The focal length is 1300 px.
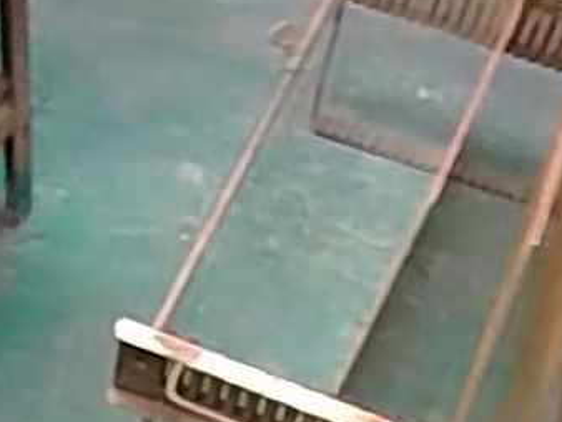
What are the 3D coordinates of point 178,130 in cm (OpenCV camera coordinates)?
(-9.9, -7.8, 126.3)

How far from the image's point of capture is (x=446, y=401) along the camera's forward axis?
112.3 cm

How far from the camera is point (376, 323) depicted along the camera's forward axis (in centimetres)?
117.6

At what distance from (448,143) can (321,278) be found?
0.733ft

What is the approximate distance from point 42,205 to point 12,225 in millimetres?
33

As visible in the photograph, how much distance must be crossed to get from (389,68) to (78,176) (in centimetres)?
35.4

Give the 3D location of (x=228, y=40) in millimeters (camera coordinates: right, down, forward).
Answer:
(-55, -177, 1357)

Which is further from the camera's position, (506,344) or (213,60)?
(213,60)

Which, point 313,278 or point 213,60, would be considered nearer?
point 313,278

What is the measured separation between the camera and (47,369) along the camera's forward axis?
107.0 cm

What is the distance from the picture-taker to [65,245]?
1152 millimetres

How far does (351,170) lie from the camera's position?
1.284 m

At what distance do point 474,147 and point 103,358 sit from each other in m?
0.458

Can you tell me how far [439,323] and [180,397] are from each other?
354 mm

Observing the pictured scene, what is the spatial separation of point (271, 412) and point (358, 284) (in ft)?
1.135

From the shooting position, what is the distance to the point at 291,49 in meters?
1.106

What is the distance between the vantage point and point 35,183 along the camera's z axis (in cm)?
119.2

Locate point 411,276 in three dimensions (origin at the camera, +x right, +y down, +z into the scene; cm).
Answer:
(12.0, 6.0, 119.6)

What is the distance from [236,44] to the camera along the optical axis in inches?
53.54

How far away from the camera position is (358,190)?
1.266 metres
